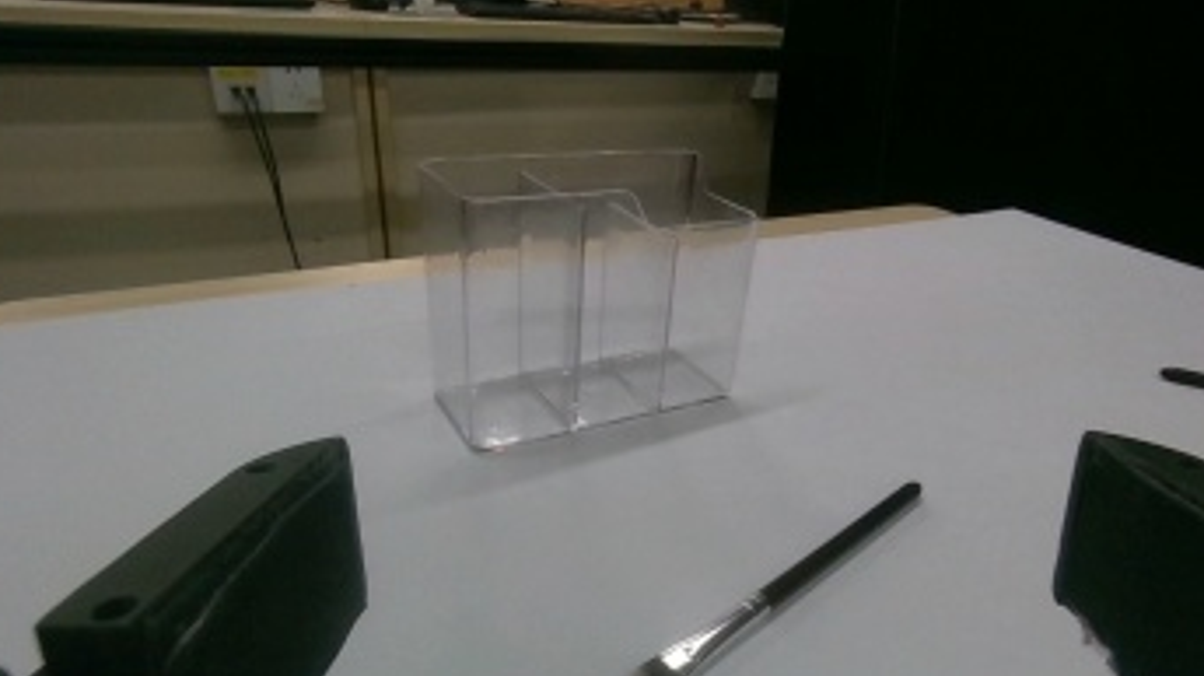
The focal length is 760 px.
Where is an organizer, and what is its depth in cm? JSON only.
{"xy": [589, 250], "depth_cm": 27.7}
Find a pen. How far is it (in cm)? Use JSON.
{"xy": [1198, 380], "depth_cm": 40.0}
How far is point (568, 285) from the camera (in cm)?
28.0
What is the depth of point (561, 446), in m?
0.310
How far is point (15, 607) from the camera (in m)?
0.217
